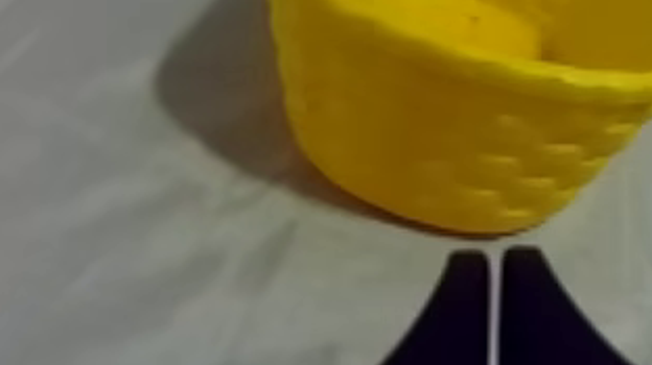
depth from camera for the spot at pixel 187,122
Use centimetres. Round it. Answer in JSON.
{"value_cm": 41}

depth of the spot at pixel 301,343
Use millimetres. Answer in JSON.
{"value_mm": 326}

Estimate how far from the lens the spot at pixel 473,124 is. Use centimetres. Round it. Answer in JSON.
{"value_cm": 31}

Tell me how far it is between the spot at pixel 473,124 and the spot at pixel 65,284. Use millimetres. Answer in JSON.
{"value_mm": 181}

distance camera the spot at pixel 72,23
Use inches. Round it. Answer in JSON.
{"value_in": 18}

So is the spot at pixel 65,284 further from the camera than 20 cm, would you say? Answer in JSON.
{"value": true}

